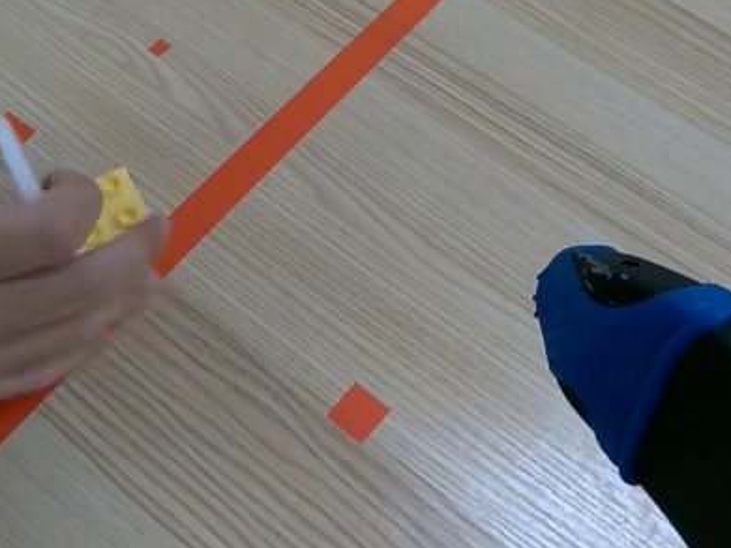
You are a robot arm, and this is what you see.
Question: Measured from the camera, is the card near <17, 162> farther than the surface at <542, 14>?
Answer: no

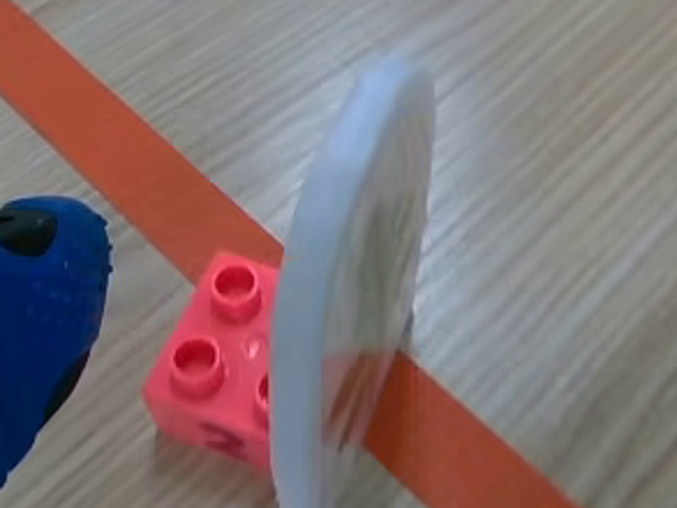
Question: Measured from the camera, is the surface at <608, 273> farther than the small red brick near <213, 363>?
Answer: yes

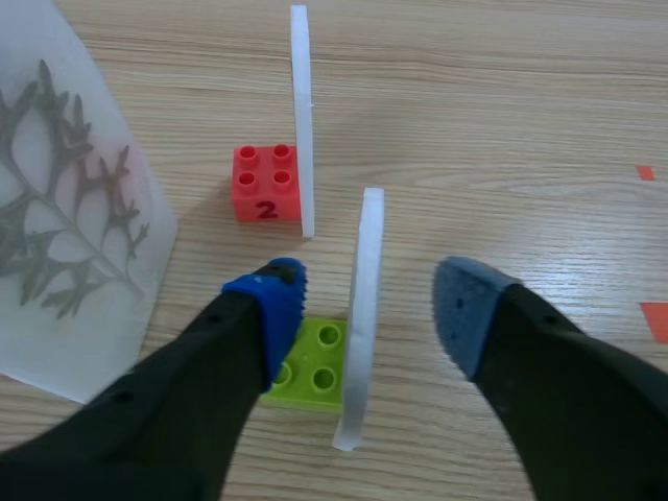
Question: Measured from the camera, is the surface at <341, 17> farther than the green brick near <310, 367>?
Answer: yes

